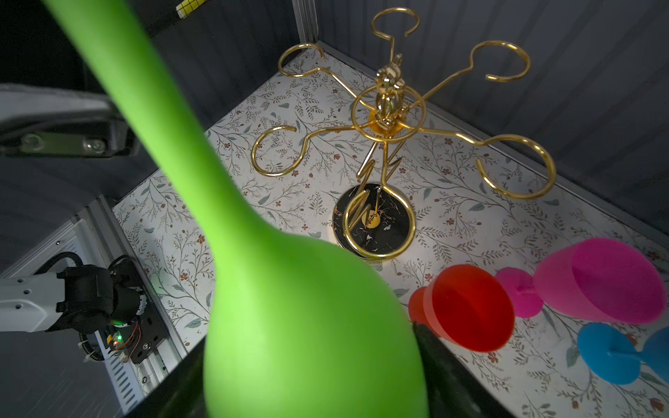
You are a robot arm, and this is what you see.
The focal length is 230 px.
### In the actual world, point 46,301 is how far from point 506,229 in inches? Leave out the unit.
29.1

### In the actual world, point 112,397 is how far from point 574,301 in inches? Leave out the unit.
28.0

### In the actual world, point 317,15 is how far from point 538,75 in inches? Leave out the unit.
22.8

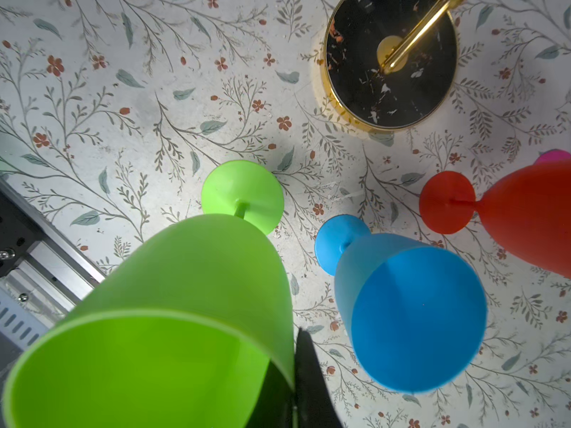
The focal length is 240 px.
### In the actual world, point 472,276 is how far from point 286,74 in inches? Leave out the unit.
10.1

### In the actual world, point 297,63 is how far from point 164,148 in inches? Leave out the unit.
7.1

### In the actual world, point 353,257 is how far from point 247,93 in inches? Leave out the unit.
8.4

